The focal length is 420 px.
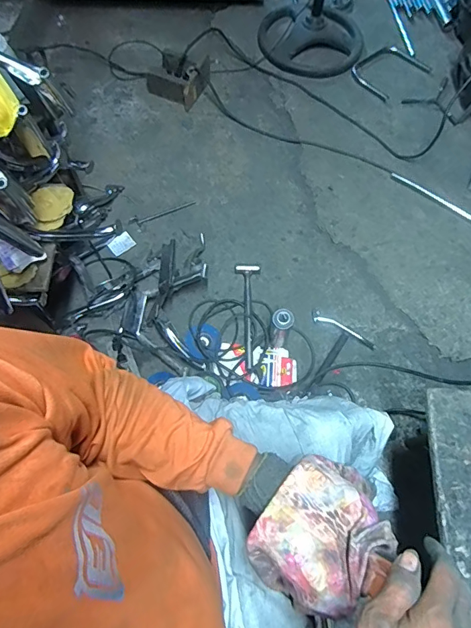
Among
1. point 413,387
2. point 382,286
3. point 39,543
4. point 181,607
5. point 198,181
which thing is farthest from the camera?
point 198,181

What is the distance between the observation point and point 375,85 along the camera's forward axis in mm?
1592

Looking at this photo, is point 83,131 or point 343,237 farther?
point 83,131

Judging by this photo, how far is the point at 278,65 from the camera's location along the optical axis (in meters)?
1.655

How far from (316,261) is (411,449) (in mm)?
595

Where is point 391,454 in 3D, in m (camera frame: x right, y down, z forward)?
(0.403, 0.363, 1.094)

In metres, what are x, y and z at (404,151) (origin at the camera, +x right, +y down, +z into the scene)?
(0.582, -0.557, 1.457)

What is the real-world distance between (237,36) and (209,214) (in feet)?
2.864

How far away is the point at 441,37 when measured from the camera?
1.709m

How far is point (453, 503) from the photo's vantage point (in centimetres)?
67.0

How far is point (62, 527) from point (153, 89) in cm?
169.0

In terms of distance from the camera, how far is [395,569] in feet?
1.101

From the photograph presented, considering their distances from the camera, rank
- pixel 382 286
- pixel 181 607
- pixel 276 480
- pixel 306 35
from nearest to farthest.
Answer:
pixel 181 607, pixel 276 480, pixel 382 286, pixel 306 35

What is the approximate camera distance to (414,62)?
164.1 centimetres

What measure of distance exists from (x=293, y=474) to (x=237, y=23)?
1875 millimetres

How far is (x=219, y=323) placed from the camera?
1210 millimetres

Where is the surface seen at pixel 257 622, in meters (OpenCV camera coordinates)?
(0.026, 0.352, 0.484)

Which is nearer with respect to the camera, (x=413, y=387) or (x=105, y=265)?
(x=413, y=387)

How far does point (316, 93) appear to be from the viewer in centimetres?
157.8

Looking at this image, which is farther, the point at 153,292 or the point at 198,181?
the point at 198,181

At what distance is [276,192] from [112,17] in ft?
3.688

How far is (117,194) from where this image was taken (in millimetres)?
1371

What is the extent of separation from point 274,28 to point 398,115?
62.8 centimetres
